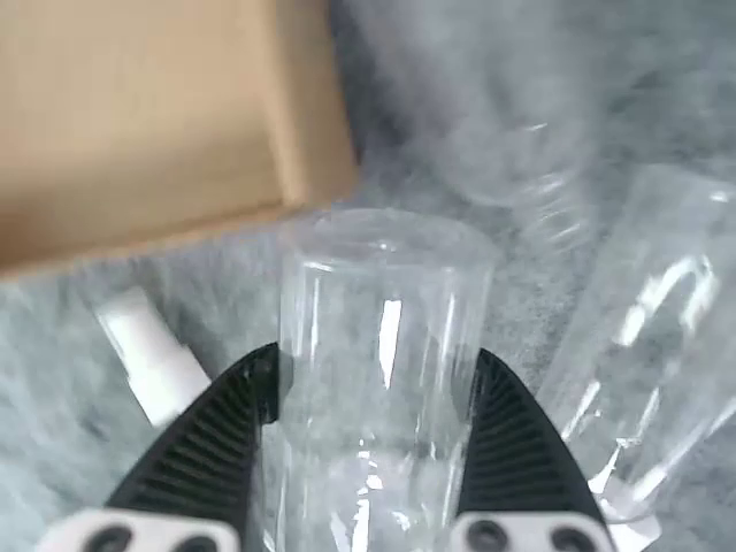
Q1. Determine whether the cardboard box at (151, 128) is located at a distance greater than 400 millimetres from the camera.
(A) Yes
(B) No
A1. B

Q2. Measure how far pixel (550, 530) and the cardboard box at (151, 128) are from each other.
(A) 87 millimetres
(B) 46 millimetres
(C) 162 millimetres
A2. C

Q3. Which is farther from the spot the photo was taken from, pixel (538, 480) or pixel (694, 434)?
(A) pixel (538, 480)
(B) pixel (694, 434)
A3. B

